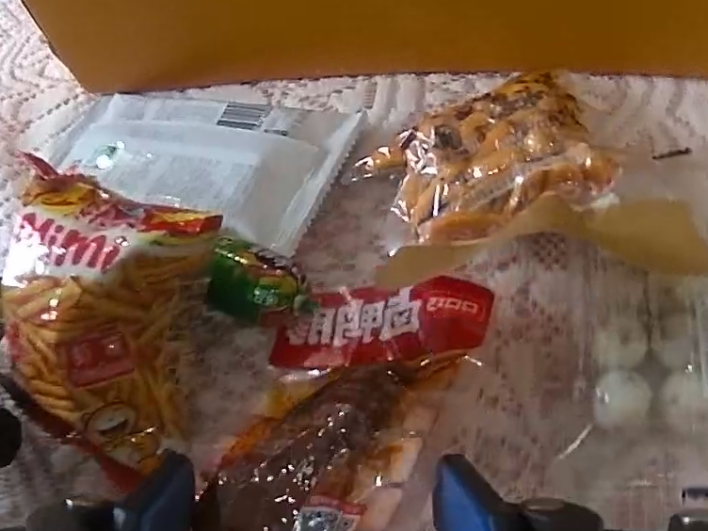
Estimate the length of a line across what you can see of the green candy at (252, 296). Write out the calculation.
True span ~ 2.1 cm
Endpoints: (241, 321), (273, 255)
Span in pixels = sqrt((273 - 241)**2 + (321 - 255)**2) = 73 px
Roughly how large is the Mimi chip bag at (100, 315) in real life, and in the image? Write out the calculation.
True span ~ 7.1 cm
Endpoints: (77, 448), (121, 195)
Span in pixels = sqrt((121 - 77)**2 + (448 - 195)**2) = 257 px
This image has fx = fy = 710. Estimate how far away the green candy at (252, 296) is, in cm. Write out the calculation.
Depth = focal length * true span / span in pixels = 710 * 2.1 / 73 = 20.4 cm
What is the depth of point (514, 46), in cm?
23.7
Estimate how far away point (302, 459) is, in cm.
14.5
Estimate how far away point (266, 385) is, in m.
0.210
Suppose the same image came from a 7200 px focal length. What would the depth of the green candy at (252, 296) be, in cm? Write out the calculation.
Depth = focal length * true span / span in pixels = 7200 * 2.1 / 73 = 207.1 cm
